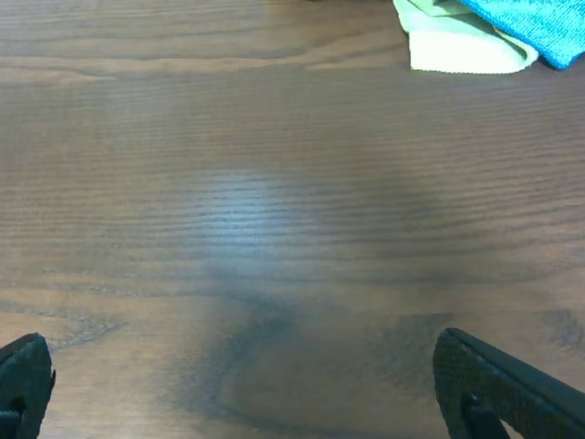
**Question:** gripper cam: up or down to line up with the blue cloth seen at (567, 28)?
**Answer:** Up

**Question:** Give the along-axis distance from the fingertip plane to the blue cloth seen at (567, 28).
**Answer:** About 20.9 cm

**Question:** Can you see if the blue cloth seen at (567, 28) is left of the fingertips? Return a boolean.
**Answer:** False

